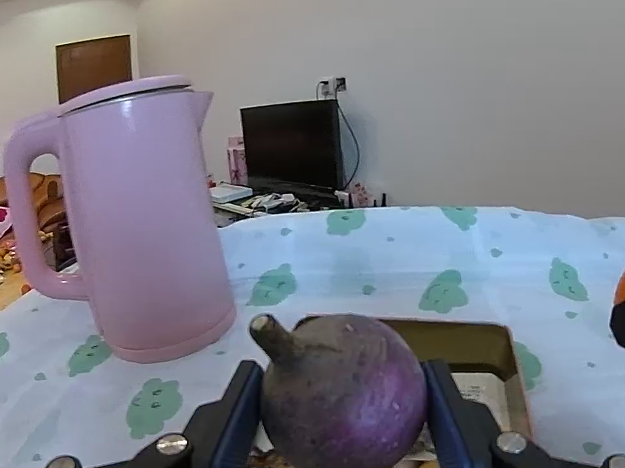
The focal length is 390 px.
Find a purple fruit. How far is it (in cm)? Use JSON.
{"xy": [344, 393], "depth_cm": 9.1}
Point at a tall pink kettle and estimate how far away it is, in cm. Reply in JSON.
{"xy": [153, 278], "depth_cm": 28.2}
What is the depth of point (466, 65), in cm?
129.8
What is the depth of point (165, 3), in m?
2.652
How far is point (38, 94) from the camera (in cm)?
272.6
